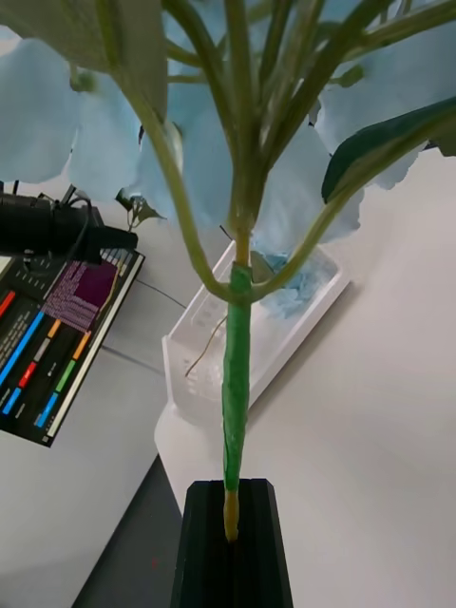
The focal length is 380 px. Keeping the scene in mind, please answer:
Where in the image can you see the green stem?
[237,380]

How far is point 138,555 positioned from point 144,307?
1.491 m

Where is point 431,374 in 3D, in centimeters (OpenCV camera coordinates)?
(22.3, 7.4, 39.6)

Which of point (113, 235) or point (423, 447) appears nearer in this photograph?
point (423, 447)

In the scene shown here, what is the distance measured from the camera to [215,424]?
61.8 centimetres

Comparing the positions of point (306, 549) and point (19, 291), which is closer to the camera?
point (306, 549)

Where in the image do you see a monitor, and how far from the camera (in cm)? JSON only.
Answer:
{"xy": [57, 351], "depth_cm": 179.2}

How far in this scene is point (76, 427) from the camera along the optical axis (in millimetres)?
2295

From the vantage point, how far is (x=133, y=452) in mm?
2500

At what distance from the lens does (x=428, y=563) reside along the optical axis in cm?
31.6

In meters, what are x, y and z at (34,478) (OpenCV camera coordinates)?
(-1.145, 1.053, 2.247)

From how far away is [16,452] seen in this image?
216.9 centimetres

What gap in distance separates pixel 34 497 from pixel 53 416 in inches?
37.20

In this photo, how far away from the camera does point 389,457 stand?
390mm

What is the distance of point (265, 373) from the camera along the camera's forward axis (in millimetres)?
589

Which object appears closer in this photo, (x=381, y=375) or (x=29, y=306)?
(x=381, y=375)

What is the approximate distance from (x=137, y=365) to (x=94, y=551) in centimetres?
134.8

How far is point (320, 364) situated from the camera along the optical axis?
0.548 meters

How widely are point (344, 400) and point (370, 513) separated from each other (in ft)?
0.442
